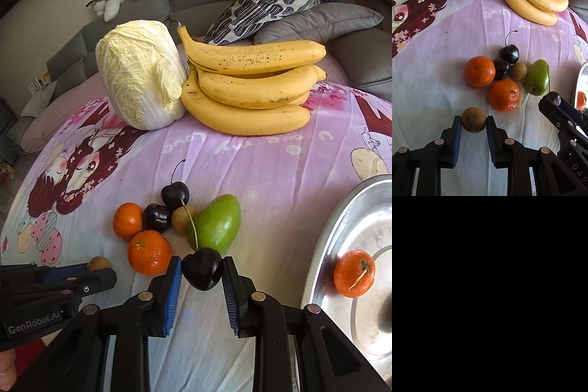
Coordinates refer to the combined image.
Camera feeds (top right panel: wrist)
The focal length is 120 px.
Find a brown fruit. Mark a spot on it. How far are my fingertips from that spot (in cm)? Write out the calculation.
Where the fingertips would meet: pixel (472, 120), depth ≈ 13.1 cm
Brown fruit: pixel (473, 122), depth ≈ 11.1 cm
Ahead = object depth - fingertip depth = 11.1 - 13.1 = -2.0 cm
Right of the fingertips ≈ 0.1 cm
Down from the fingertips ≈ -0.3 cm
Total distance = sqrt(ahead^2 + right^2 + down^2) = sqrt((-2.0)^2 + 0.1^2 + (-0.3)^2) = 2.0 cm
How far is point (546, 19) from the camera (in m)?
0.188
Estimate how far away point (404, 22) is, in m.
0.150
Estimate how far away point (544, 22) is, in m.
0.195
